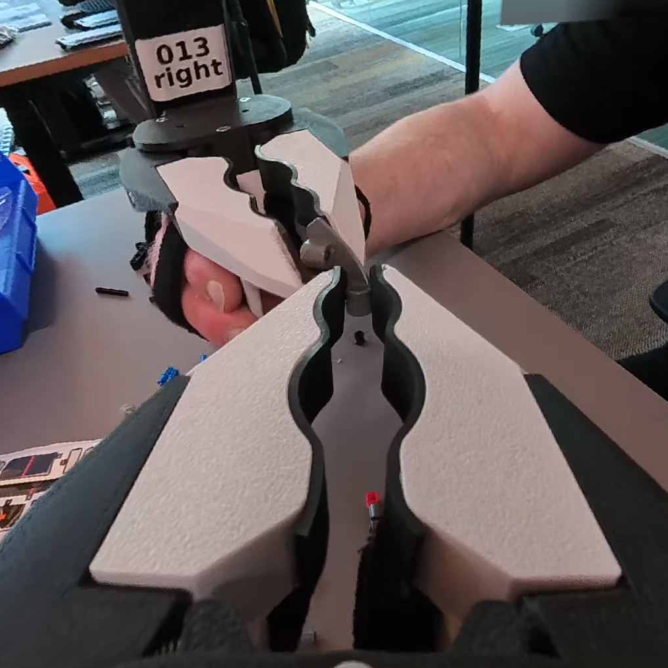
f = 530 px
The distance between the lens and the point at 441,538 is 67 millimetres.
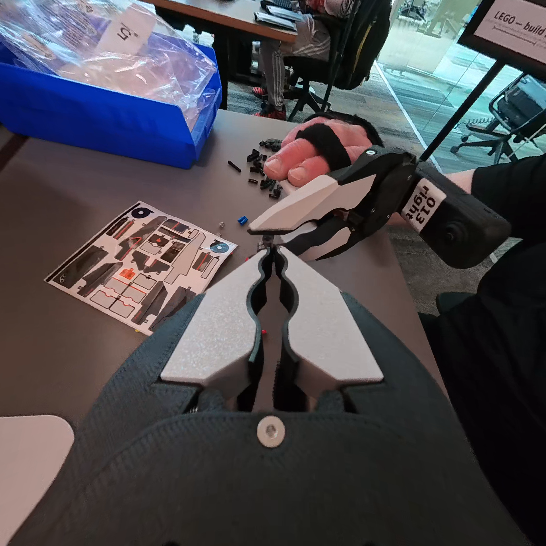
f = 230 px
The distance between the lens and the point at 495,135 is 2487 millimetres.
